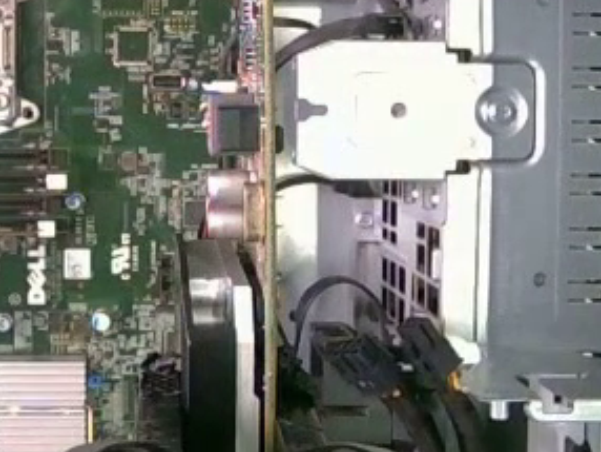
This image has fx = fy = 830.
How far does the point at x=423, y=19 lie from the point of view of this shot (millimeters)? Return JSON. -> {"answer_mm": 319}
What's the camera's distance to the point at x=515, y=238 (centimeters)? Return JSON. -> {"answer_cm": 30.7}
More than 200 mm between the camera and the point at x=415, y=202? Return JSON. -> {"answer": true}
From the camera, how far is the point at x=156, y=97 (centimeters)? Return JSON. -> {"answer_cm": 35.9}
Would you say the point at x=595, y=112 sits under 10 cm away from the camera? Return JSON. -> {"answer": false}
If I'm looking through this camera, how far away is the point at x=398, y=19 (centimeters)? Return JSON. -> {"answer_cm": 31.6}
